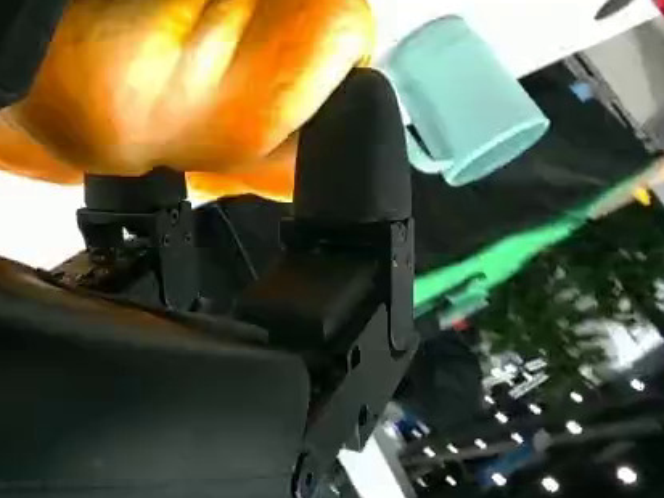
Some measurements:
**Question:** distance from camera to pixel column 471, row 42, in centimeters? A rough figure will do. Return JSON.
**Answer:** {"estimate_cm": 41}

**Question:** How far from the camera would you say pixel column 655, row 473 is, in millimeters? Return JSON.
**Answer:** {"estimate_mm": 4358}

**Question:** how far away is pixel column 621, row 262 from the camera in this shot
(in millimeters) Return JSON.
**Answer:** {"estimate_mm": 4117}

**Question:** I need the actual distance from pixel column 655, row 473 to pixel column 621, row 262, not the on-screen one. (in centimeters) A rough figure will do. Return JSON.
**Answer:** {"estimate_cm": 147}

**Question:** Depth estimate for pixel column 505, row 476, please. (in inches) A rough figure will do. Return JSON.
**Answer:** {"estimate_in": 186}

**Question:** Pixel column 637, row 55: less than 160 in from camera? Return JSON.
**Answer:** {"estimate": true}

